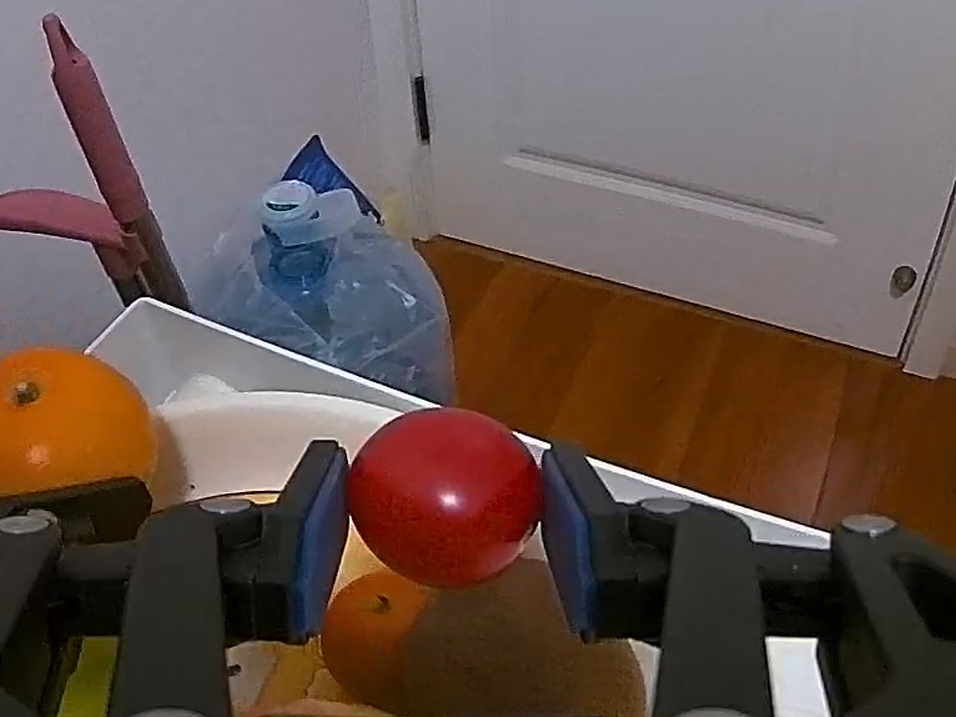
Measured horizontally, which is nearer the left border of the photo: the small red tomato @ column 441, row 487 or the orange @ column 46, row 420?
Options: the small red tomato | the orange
the orange
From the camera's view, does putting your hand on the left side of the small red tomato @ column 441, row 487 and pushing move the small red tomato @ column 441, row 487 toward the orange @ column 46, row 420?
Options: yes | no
no
